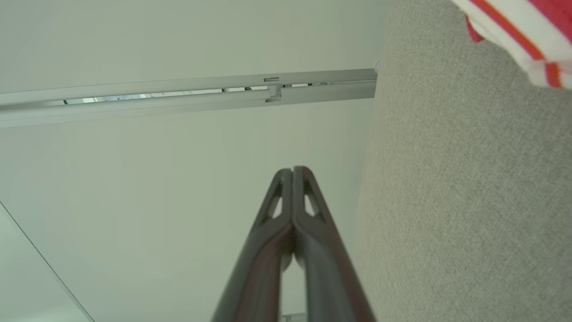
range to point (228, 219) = 94.1 centimeters
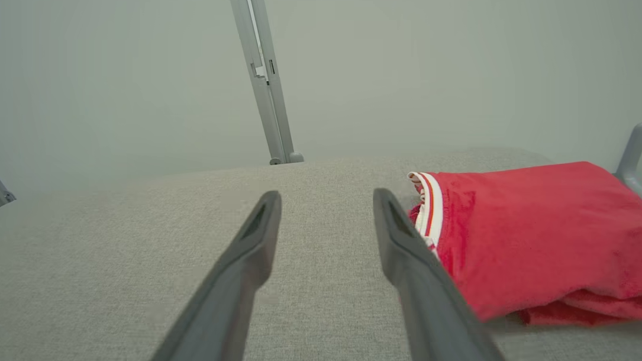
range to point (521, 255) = 22.0 centimeters
